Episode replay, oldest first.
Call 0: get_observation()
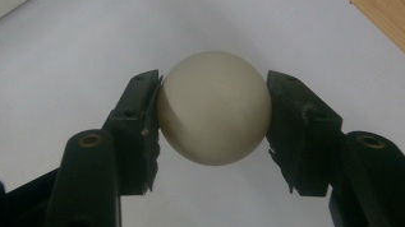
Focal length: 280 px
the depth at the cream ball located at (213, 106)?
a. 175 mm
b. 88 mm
b
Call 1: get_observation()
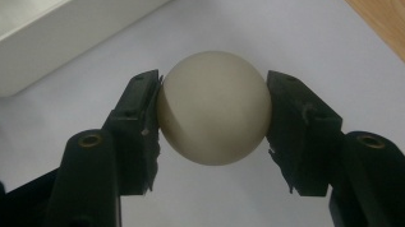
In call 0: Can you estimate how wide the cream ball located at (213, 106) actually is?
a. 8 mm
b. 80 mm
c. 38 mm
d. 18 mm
c
